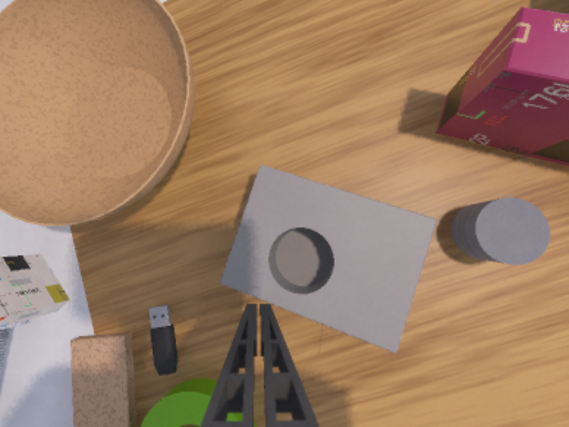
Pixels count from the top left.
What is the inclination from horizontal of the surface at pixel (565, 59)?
0°
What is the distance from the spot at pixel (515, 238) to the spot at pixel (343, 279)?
79 mm
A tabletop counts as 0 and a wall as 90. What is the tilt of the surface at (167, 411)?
0°
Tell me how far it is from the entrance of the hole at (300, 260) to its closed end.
27 mm
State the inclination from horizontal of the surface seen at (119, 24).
53°
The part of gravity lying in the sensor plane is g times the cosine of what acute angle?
83°
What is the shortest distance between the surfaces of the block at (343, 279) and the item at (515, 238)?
16 mm
